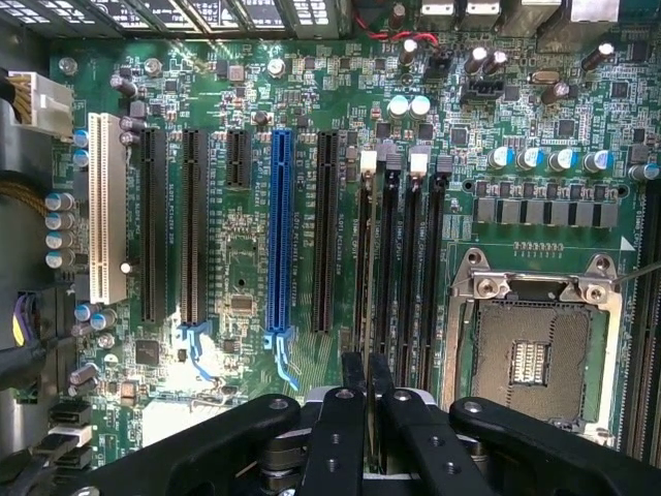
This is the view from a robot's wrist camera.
1. Camera-to-blue expansion socket at pixel (278, 237) range?
18 cm
2. Say the depth of the surface at (28, 118).
17 cm
3. How far into the scene is the empty processor socket at pixel (531, 351), counting from the camera?
18 cm
4. Please compute the straight-line distance between the blue expansion socket at pixel (278, 237) and the surface at (34, 26).
14 cm
5. The surface at (34, 26) — depth?
18 cm
6. How far is the empty processor socket at pixel (531, 351) located from the surface at (319, 374)?
10 cm
